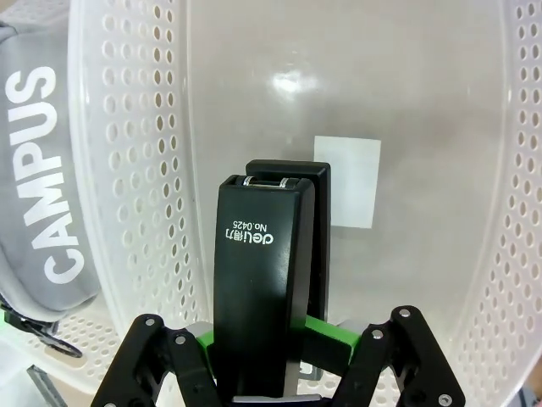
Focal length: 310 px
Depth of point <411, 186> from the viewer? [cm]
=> roughly 15.5 centimeters
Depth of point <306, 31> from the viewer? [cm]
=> roughly 14.0 centimeters
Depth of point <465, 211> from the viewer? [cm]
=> roughly 15.2 centimeters
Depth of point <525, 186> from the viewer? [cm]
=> roughly 11.9 centimeters
